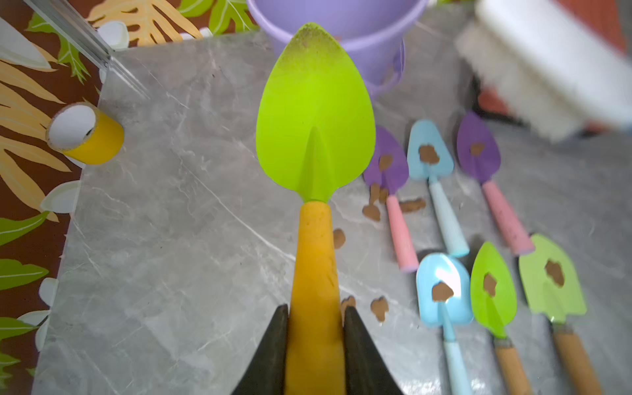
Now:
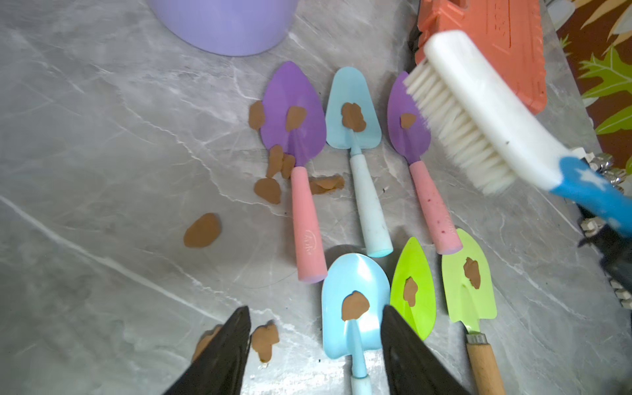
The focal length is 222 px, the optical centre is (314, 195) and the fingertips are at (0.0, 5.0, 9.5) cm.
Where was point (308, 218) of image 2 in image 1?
[401, 230]
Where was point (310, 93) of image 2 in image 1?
[393, 144]
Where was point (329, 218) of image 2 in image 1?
[416, 229]
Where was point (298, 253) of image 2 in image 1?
[397, 253]
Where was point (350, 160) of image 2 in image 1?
[429, 187]
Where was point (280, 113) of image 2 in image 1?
[374, 161]
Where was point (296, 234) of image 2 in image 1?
[394, 241]
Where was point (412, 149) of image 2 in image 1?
[483, 171]
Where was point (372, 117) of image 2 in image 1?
[444, 151]
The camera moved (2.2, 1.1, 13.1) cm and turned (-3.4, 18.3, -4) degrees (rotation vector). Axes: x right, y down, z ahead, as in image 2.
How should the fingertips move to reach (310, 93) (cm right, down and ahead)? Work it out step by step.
Same point in image 1: (393, 144)
Lens distortion: small
With the camera's turn undone = (393, 144) rotated by (3.4, -18.3, 4) degrees = (323, 136)
Shift in y = 136 - 93 = 43 px
Pixels from centre = 136 - 195 = -59 px
Depth = (focal length * move down - pixels from centre * move ahead) / shift = (222 * 1.1 - (-59) * 13.1) / 43 = (244.2 - (-772.9)) / 43 = 1017.1 / 43 = 23.7 cm
Right of the camera ~ -0.5 cm
Down from the camera ~ -10.2 cm
Offset = (right, down, depth) - fingertips = (-0.5, -10.2, 23.7) - (0.0, 5.0, 9.5) = (-0.5, -15.2, 14.2) cm
Is that point where the fingertips would close? no
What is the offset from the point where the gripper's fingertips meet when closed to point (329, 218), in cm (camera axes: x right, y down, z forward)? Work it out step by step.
Same point in image 1: (416, 229)
Lens distortion: small
With the camera's turn undone = (416, 229) rotated by (3.4, -18.3, 4) degrees = (337, 217)
Shift in x = 337 - 329 = 8 px, too small to triangulate
Depth by eye ~ 23.4 cm
Right of the camera = (x - centre x) * depth / focal length = (329 - 314) * 23.4 / 222 = 1.6 cm
Down from the camera = (y - centre y) * depth / focal length = (218 - 195) * 23.4 / 222 = 2.4 cm
Offset = (right, down, depth) - fingertips = (1.6, 2.4, 23.4) - (0.0, 5.0, 9.5) = (1.6, -2.6, 13.9) cm
Is that point where the fingertips would close? no
